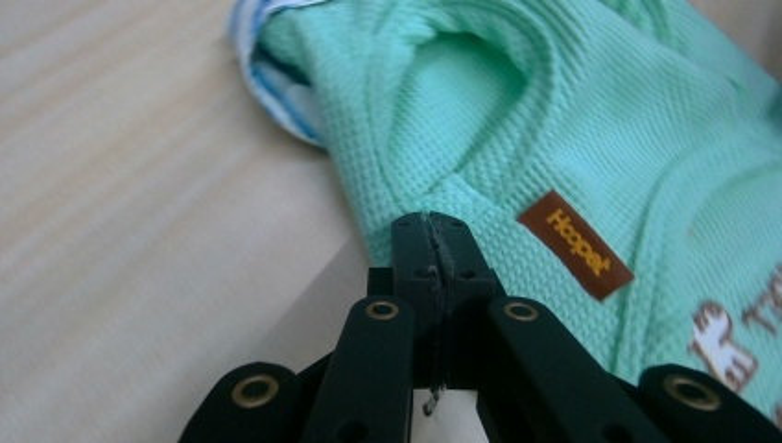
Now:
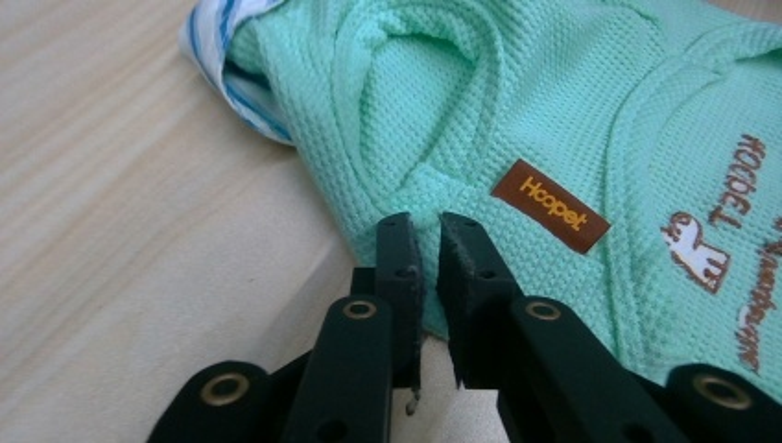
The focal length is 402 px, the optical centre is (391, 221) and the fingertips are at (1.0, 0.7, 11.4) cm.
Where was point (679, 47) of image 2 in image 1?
[749, 118]
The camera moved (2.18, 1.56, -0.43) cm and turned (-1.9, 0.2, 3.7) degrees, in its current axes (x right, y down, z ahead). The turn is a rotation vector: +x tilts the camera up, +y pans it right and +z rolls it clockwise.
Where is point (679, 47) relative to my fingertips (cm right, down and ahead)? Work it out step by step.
Same point in image 1: (749, 118)
Lens distortion: small
Corrected for the turn = (749, 118) rotated by (1.9, -0.2, -3.7) degrees = (742, 81)
Shift in x = 742 − 679 = 63 px
Pixels from centre = 742 − 391 = 351 px
Depth = (focal length × move right − pixels from centre × move ahead) / shift = (402 × 2.18 − 351 × (-0.43)) / 63 = (876.36 − (-150.93)) / 63 = 1027.29 / 63 = 16.3 cm
Right of the camera ≈ 11.8 cm
Down from the camera ≈ -7.2 cm
Offset = (right, down, depth) − fingertips = (11.8, -7.2, 16.3) − (1.0, 0.7, 11.4) = (10.8, -7.9, 4.9) cm
Would the fingertips close on that exact spot? no
